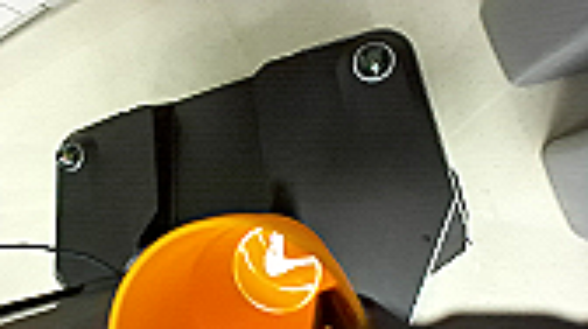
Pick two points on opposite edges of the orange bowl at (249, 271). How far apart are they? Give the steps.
True size: about 8.6 cm
Opposite edges: (127, 271), (341, 271)
Size in pixels = 341 - 127 = 214 px
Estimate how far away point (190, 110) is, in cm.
56.3
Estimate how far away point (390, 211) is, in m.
0.393
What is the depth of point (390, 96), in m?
0.412
